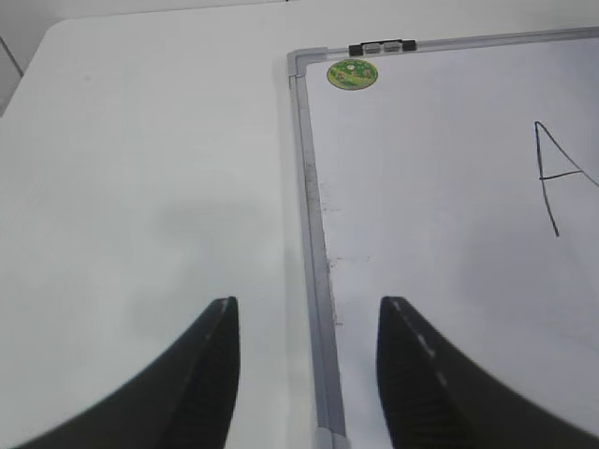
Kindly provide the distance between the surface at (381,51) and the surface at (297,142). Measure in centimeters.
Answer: ~17.3 centimetres.
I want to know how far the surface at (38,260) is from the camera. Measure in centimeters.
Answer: ~38.4 centimetres.
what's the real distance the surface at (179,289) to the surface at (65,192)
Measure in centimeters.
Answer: ~16.2 centimetres.
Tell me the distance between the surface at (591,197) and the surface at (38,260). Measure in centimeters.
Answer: ~46.1 centimetres.
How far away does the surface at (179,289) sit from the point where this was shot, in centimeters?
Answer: ~36.1 centimetres.
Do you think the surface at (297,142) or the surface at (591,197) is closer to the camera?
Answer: The surface at (591,197).
